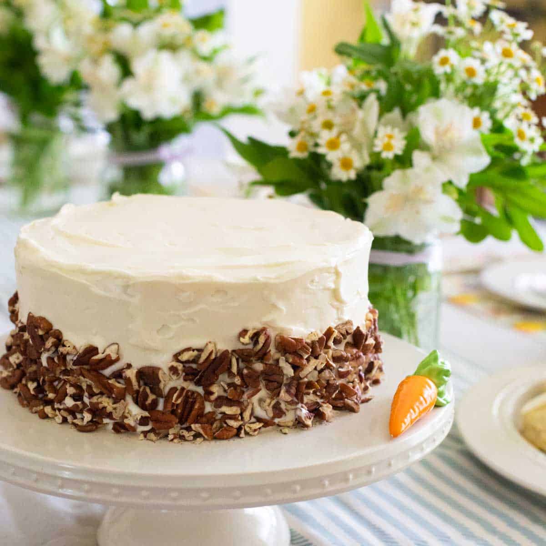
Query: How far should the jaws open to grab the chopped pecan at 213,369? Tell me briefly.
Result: I'd say 1.0 cm.
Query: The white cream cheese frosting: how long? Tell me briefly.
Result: Roughly 23.1 cm.
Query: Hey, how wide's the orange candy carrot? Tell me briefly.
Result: Looks like 2.4 cm.
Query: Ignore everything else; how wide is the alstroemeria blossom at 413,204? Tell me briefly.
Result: 7.1 cm wide.
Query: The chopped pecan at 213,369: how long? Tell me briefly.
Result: Best guess, 2.9 cm.
